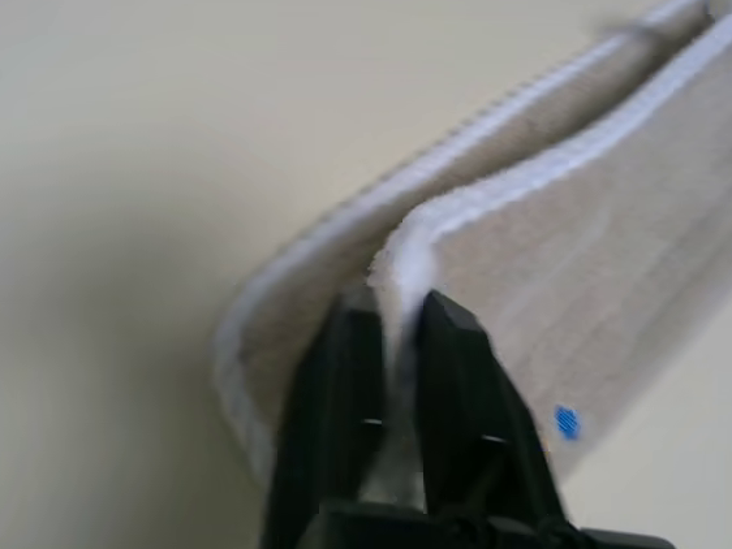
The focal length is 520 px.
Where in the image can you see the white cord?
[394, 258]

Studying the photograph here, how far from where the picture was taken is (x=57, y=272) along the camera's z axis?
0.143 m

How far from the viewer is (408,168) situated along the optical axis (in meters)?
0.182

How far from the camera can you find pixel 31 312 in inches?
5.48

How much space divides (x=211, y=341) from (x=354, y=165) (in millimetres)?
75

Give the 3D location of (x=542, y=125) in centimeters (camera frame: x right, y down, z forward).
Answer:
(7.1, -6.0, 20.7)

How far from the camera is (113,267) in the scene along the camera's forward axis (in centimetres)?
14.7

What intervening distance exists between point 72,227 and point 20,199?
0.015 meters

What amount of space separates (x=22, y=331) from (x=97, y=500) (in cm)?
5.0

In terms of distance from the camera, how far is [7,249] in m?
0.140

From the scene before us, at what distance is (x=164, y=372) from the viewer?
0.484ft

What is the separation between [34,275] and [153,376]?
0.043m

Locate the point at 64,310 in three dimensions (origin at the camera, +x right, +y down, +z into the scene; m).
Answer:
(-0.084, 0.010, 0.142)

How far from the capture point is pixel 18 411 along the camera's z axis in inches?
5.30

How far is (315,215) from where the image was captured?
6.67 inches
